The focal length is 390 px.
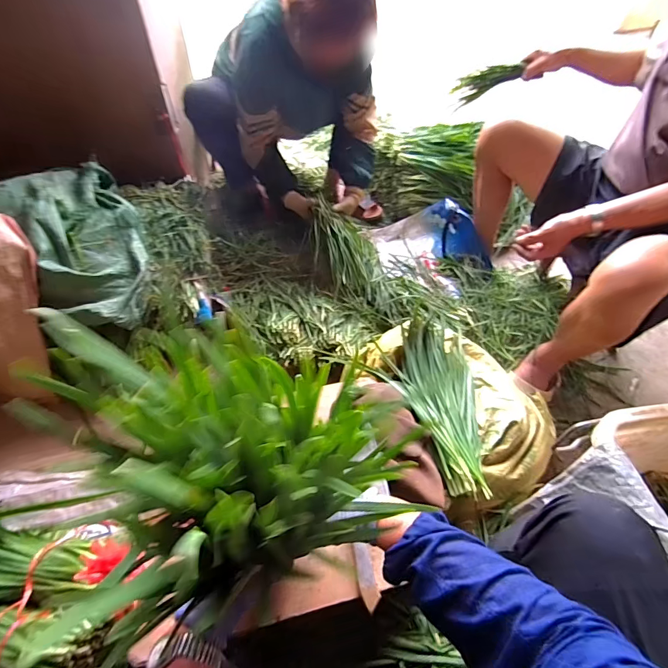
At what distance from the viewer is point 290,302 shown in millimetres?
1151

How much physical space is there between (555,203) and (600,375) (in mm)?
515

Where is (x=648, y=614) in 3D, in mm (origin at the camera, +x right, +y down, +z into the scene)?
(297, 265, 366)

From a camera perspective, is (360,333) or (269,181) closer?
(360,333)

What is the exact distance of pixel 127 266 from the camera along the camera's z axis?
3.178ft

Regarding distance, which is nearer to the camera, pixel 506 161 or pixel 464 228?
pixel 506 161

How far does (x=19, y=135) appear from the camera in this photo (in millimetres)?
1153

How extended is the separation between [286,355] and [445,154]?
102.5 cm

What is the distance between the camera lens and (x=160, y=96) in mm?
1181

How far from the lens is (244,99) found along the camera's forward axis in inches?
46.20

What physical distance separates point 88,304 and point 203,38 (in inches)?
50.33

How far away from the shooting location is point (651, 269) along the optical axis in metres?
0.665

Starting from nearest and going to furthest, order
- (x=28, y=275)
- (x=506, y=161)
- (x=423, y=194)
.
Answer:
(x=28, y=275) < (x=506, y=161) < (x=423, y=194)

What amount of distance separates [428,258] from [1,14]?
4.476 ft

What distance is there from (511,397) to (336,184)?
1099mm

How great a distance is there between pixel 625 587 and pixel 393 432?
353mm

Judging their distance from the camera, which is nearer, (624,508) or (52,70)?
(624,508)

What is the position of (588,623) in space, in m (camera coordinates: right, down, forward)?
(0.221, 0.252, 0.337)

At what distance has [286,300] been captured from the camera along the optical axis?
1.163 m

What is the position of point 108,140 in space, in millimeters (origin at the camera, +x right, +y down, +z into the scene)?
(-741, -633, 1272)

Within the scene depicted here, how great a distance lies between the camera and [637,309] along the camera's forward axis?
718mm

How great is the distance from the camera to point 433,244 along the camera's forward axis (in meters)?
1.377

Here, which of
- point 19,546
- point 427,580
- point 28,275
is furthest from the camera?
point 28,275
